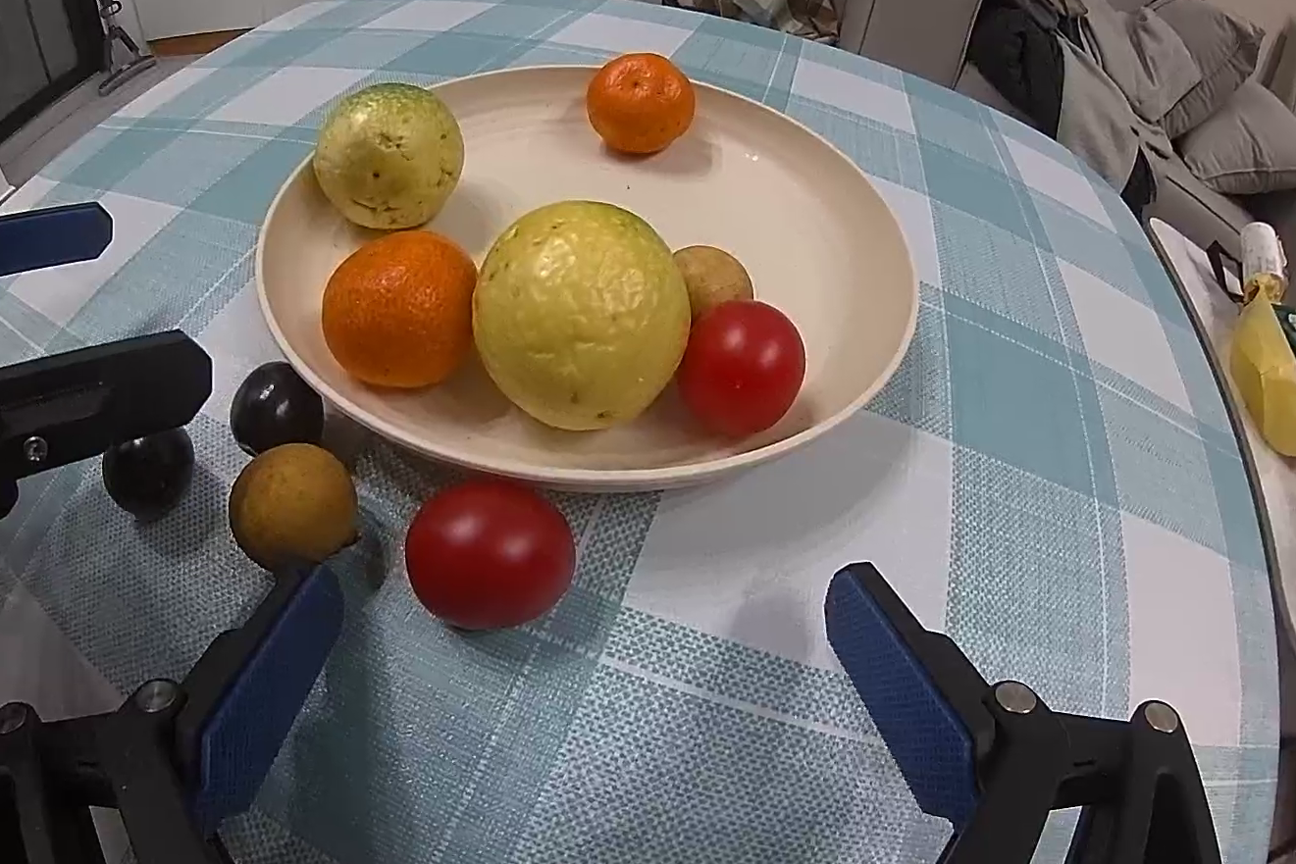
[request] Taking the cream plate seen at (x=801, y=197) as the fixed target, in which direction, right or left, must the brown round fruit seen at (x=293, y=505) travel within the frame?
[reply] Right
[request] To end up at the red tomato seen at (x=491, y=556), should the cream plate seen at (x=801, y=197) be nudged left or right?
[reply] Left
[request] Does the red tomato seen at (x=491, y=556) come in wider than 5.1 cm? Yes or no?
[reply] No
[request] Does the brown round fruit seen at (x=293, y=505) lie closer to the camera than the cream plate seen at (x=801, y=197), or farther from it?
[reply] Closer
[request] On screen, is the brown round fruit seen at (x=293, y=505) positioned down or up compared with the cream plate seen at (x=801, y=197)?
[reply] Down
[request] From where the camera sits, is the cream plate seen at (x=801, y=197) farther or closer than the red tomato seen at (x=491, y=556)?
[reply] Farther
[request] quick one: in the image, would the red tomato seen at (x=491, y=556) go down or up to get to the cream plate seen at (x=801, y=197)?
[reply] Up
